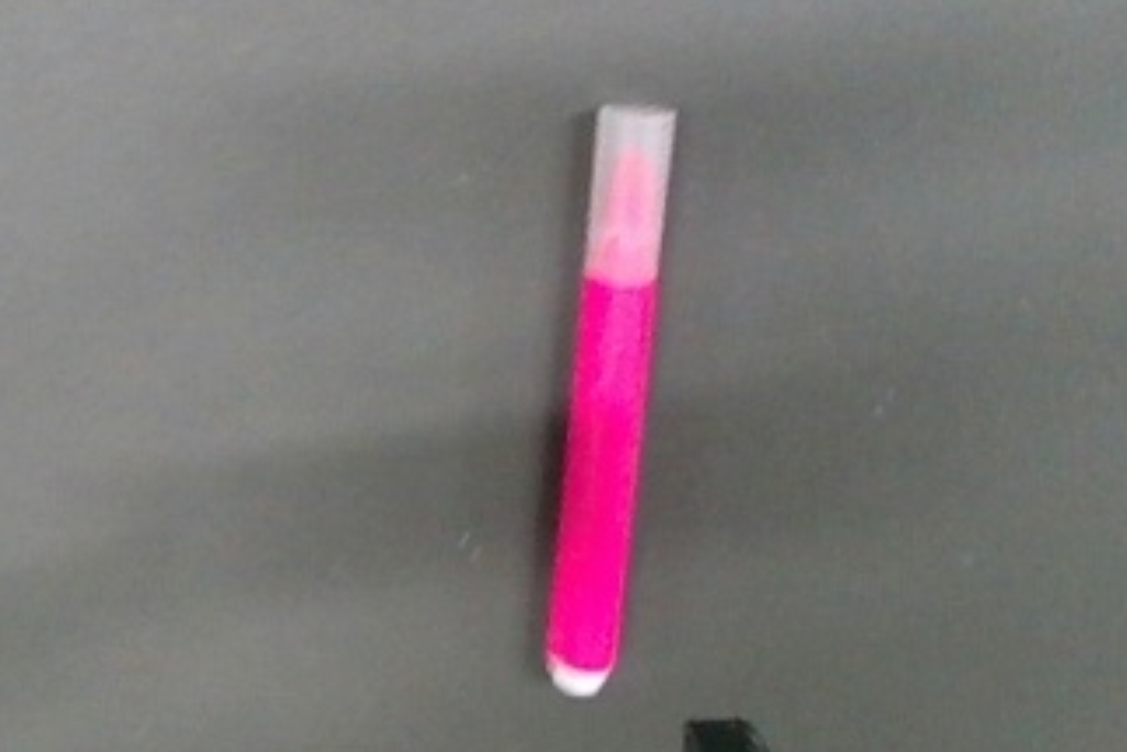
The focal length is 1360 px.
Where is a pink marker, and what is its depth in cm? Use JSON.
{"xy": [635, 134], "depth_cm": 27.7}
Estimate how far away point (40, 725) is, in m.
0.312
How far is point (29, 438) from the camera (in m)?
0.292
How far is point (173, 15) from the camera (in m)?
0.268
